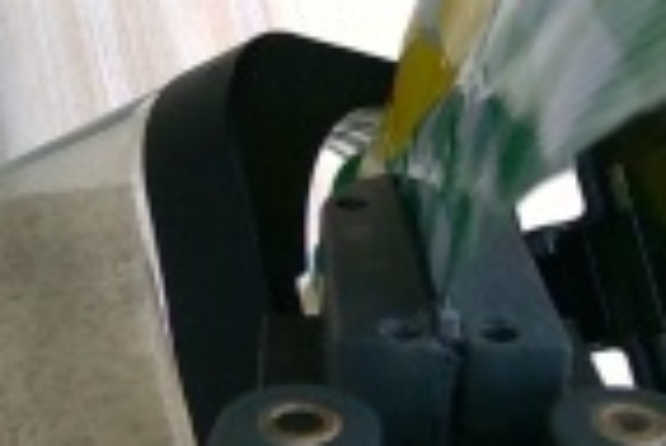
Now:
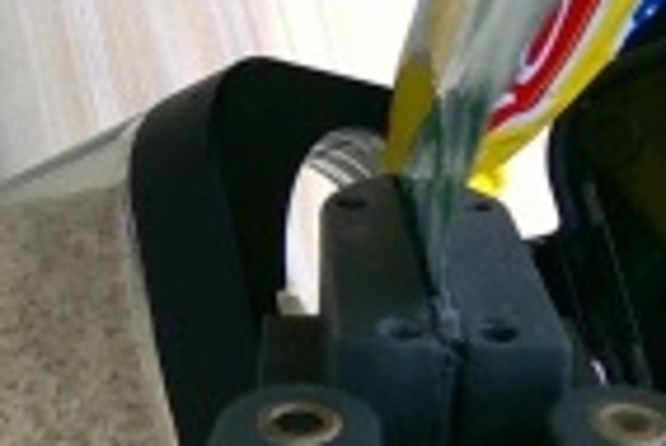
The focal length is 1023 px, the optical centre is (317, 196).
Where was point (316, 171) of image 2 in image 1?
[335, 152]
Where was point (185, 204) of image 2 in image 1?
[201, 185]
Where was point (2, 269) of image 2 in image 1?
[9, 252]
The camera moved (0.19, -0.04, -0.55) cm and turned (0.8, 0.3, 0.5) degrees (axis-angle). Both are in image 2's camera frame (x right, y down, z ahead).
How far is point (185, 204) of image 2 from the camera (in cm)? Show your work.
Same point in image 1: (201, 185)
Lens distortion: small
With the camera's turn undone = (201, 185) rotated by (-0.8, -0.3, -0.5) degrees = (196, 200)
Disparity in x = 196 − 185 = 11 px
Pixels from centre = 196 − 317 = -121 px
Depth = (focal length × move right − pixels from centre × move ahead) / disparity = (1023 × 0.19 − (-121) × (-0.55)) / 11 = (194.37 − 66.55) / 11 = 127.82 / 11 = 11.6 cm
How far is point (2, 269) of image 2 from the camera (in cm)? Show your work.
Same point in image 1: (9, 252)
Lens distortion: small
With the camera's turn undone = (9, 252) rotated by (-0.8, -0.3, -0.5) degrees = (3, 269)
Disparity in x = 3 − 2 = 1 px, too small to triangulate
Depth ≈ 14.1 cm
